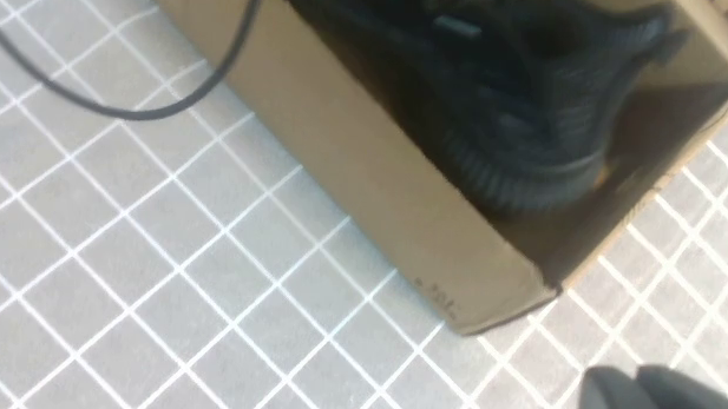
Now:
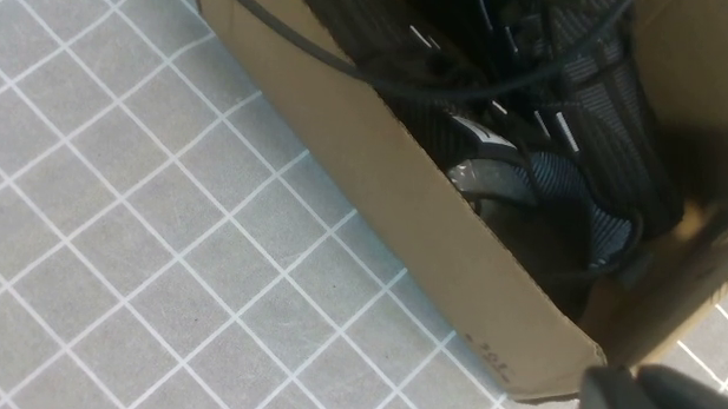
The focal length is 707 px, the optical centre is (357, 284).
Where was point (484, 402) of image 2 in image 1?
[406, 348]
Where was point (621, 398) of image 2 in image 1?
on the gripper
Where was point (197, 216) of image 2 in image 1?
[142, 175]
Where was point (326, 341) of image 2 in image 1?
[264, 292]
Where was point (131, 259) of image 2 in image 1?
[79, 214]
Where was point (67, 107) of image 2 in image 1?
[17, 70]
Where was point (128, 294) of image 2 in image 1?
[76, 245]
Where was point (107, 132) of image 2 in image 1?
[56, 95]
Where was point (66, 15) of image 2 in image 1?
out of view
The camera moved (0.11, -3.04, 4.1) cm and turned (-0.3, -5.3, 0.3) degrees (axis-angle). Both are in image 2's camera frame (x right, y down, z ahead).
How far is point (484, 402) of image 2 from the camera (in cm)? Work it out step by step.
In image 1: (406, 348)
Lens distortion: small
With the camera's turn undone = (406, 348) rotated by (0.3, 5.3, -0.3) degrees = (473, 345)
Disparity in y = 345 - 402 = -57 px
Pixels from centre = 345 - 284 = 61 px
Depth = (focal length · move down - pixels from centre · move ahead) / disparity = (707 · (-3.04) - 61 · 4.1) / (-57) = (-2149.28 - 250.1) / (-57) = -2399.38 / (-57) = 42.1 cm
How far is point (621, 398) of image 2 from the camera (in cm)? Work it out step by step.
In image 1: it moves with the camera, so can't triangulate
Estimated depth ≈ 10.4 cm
